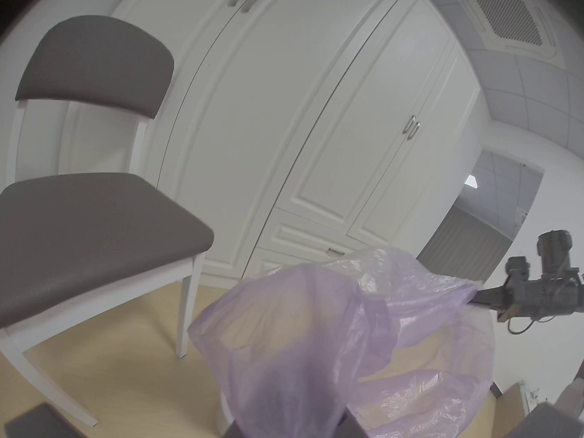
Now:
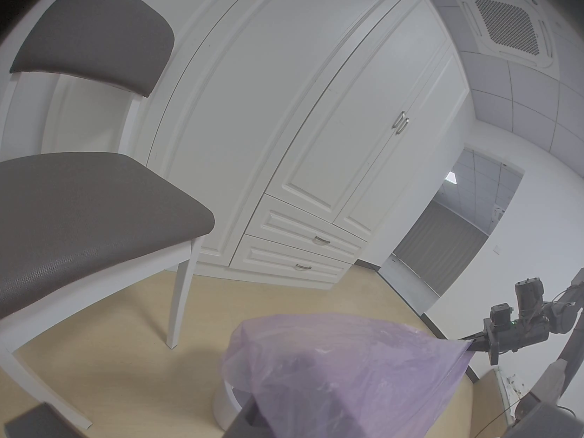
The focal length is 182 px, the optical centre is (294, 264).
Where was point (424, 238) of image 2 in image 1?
[446, 246]
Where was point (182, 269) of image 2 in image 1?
[186, 284]
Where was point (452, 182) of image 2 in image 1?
[473, 186]
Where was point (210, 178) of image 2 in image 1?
[219, 193]
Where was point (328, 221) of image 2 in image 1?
[341, 232]
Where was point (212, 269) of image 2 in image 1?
[225, 281]
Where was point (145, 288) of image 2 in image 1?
[160, 298]
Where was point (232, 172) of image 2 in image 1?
[241, 187]
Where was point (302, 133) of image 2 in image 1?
[309, 145]
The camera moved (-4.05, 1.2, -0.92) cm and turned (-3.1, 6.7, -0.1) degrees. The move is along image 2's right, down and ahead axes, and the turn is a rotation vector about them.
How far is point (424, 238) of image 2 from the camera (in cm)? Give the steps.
In image 1: (446, 246)
Lens distortion: too large to triangulate
Depth by eye ≈ 571.0 cm
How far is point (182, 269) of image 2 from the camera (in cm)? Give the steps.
In image 1: (186, 284)
Lens distortion: too large to triangulate
Depth by eye ≈ 32.5 cm
